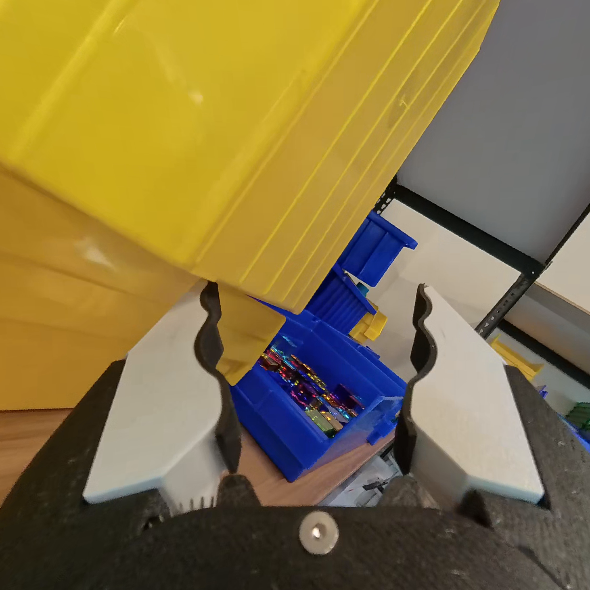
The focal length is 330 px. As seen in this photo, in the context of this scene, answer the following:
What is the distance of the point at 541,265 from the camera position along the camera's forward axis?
931 millimetres

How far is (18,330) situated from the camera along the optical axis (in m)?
0.14

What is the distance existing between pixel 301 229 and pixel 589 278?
1.95 metres

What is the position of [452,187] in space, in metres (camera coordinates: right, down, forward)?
(0.502, -0.338, 0.994)

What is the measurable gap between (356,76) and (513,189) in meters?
0.88

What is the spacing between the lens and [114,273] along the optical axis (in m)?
0.15

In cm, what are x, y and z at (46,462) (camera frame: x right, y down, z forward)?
(-4.8, 3.3, 6.7)

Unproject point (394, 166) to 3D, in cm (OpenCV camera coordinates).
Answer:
(6.5, -8.3, 20.8)

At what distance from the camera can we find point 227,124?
0.316ft

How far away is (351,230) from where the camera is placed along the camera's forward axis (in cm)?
21.3

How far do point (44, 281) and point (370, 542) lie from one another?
142 mm

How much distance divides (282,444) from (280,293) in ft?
0.47

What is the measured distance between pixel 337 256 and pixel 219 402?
0.526 ft

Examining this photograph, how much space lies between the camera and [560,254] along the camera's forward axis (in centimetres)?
154.9

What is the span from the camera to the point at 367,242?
53.4 cm

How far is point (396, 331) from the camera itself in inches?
72.17

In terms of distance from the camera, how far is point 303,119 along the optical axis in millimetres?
110

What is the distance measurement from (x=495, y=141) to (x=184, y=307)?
855 millimetres
